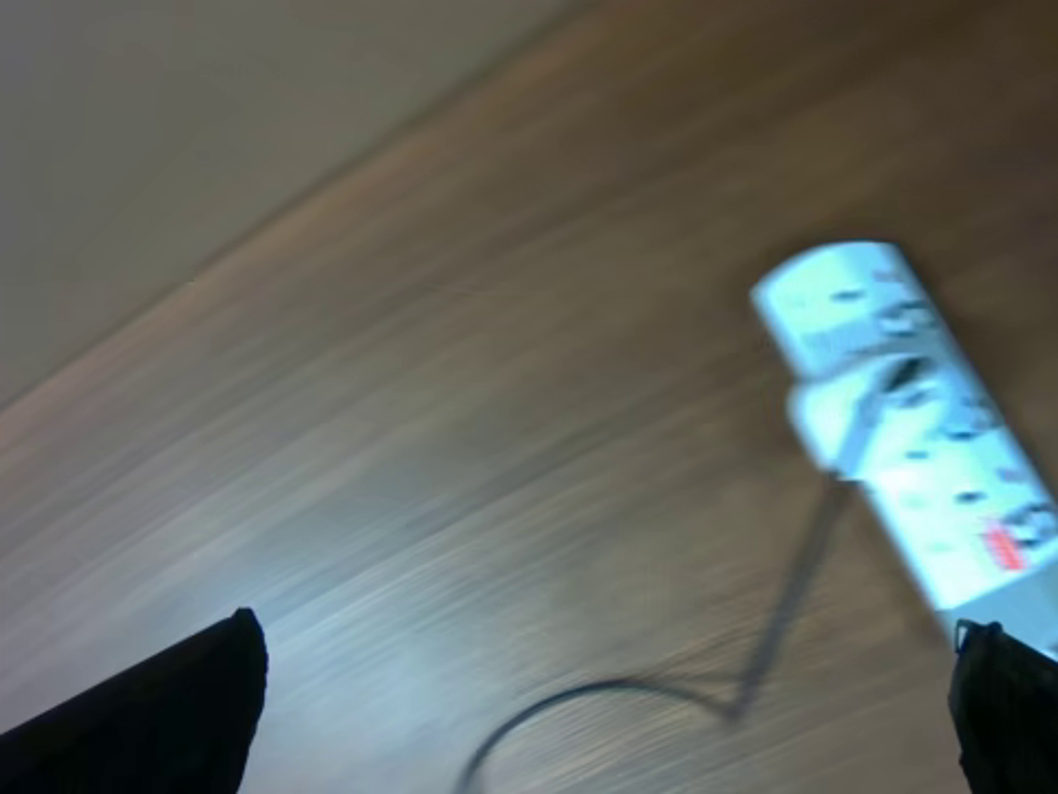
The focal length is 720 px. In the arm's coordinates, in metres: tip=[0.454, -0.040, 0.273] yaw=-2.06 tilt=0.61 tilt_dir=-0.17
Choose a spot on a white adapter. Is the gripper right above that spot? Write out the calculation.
White adapter: at (942, 470)
Going straight down, the gripper lands at: (729, 542)
Gap right in the picture: about 0.099 m
Gap up in the picture: about 0.036 m
Picture right, in the arm's axes = (cos(yaw), sin(yaw)) = (cos(-2.06), sin(-2.06)) = (-0.470, -0.883)
Picture up, in the arm's axes = (-sin(yaw), cos(yaw)) = (0.883, -0.470)
Move = gap right * picture right + gap up * picture up = 0.099 * (-0.470, -0.883) + 0.036 * (0.883, -0.470) = (-0.015, -0.104) m
New position = tip + move = (0.454, -0.040) + (-0.015, -0.104) = (0.439, -0.144) m
Length of the move = sqrt((-0.015)^2 + (-0.104)^2) = 0.105 m
Lined up (within 0.02 m)? 0.105 >= 0.02, so no
